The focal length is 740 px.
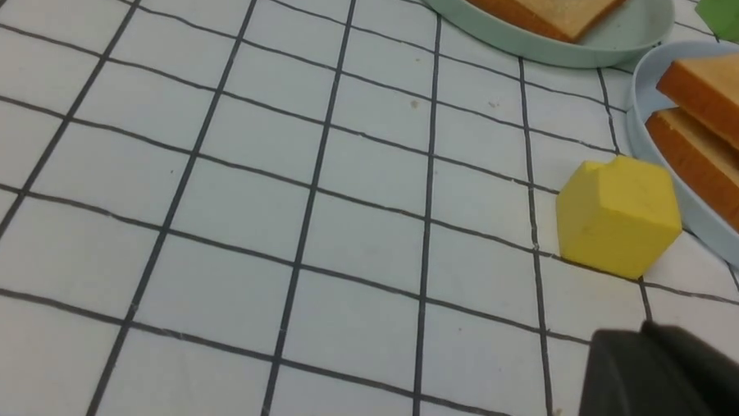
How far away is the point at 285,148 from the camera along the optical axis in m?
0.302

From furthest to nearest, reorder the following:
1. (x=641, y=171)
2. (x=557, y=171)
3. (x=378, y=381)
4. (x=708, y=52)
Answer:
(x=708, y=52) > (x=557, y=171) > (x=641, y=171) > (x=378, y=381)

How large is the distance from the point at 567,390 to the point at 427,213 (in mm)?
86

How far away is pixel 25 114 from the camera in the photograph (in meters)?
0.271

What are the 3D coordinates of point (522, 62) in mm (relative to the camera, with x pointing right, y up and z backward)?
(83, 79, -404)

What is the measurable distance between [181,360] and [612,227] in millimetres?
172

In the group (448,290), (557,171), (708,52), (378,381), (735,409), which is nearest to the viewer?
(735,409)

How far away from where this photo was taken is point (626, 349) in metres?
0.107

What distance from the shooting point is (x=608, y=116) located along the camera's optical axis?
1.287 ft

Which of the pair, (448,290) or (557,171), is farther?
(557,171)

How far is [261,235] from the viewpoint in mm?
269

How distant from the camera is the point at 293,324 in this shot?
24.8 cm

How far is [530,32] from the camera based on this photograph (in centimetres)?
40.5

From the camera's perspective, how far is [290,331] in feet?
0.806

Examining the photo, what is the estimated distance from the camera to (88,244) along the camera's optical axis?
0.243 meters

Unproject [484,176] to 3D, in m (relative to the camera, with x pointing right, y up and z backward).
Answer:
(0.051, 0.014, -0.330)

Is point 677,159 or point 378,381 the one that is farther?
point 677,159

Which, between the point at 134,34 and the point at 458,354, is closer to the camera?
the point at 458,354

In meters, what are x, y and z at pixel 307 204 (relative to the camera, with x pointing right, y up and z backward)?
(-0.024, 0.001, -0.285)

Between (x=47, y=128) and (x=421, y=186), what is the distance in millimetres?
148

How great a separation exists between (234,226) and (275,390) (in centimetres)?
6.5

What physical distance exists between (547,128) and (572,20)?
0.078 m

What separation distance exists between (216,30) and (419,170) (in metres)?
0.115
